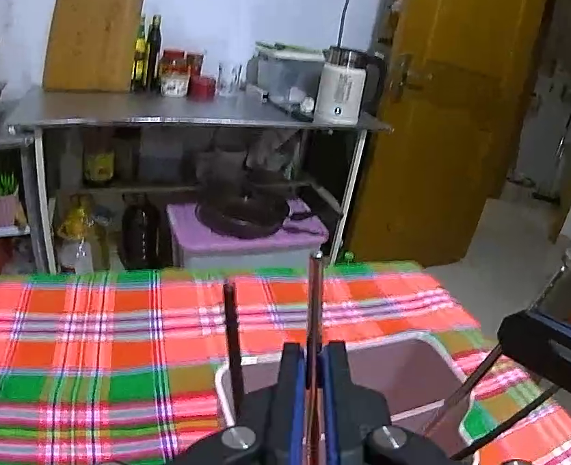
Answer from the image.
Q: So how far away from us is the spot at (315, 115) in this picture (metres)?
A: About 1.308 metres.
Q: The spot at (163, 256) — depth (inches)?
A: About 63.4 inches.
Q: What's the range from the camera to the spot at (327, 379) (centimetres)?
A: About 10.2 centimetres.
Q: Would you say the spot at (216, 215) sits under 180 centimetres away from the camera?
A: Yep.
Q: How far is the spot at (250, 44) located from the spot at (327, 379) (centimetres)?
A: About 158.1 centimetres.
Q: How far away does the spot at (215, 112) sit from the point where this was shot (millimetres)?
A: About 1196 millimetres.
